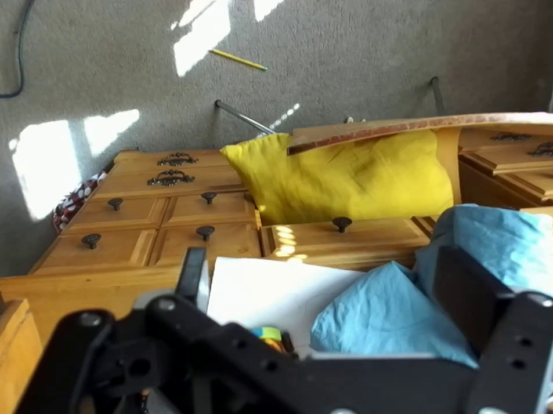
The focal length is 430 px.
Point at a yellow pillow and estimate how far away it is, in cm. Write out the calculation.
Position in the image: (361, 180)
Edges: (242, 180), (444, 169)
Size in pixels = sqrt((444 - 242)^2 + (180 - 169)^2) = 202 px
Actual size ≈ 37.3 cm
Depth = focal length * actual size / size in pixels = 430 * 37.3 / 202 = 79.4 cm
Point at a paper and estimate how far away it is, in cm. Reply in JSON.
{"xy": [268, 293], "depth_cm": 59.8}
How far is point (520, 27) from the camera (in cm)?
123.6
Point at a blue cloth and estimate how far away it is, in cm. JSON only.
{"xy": [384, 319], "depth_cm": 52.1}
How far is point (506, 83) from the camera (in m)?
1.300
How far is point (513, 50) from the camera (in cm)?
126.1
